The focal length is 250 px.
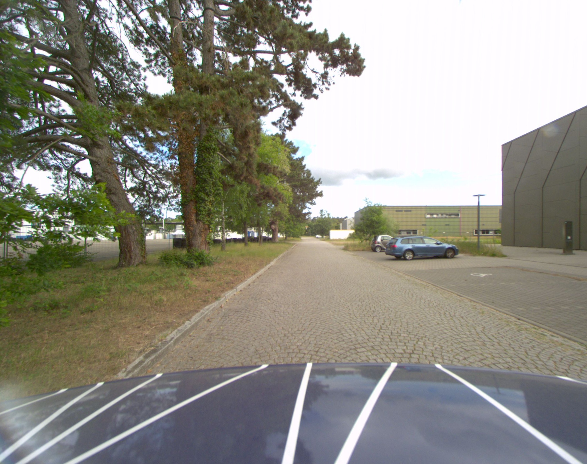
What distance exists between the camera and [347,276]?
979cm

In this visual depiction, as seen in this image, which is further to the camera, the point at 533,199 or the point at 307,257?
the point at 533,199

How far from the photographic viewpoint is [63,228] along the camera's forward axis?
2850 mm

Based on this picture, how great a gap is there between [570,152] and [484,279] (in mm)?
16903

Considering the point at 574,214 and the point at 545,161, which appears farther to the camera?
the point at 545,161

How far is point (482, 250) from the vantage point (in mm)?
16403

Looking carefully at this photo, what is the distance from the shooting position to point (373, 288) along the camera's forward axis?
778 cm

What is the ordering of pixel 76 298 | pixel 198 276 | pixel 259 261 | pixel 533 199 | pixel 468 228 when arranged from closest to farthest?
pixel 76 298
pixel 198 276
pixel 259 261
pixel 533 199
pixel 468 228

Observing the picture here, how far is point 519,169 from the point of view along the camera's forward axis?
21.3 metres

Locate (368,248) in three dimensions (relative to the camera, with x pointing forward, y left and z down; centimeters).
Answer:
(2479, -765, 165)

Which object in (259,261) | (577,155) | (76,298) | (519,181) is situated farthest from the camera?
(519,181)

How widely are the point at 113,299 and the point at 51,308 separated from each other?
3.01ft

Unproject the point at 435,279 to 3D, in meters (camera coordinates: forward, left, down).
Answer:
(9.57, -5.70, 1.89)

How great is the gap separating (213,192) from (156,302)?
558 cm

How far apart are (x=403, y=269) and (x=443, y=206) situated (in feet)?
249

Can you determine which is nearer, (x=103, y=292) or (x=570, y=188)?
(x=103, y=292)

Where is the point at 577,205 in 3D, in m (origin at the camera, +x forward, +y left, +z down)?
(16.44, -20.22, -1.88)

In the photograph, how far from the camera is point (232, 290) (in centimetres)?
728

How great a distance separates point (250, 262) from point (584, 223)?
22538mm

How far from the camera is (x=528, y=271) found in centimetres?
1013

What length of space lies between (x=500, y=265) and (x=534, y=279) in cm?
354

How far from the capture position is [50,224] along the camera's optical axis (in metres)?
2.91

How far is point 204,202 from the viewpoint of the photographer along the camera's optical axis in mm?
9857
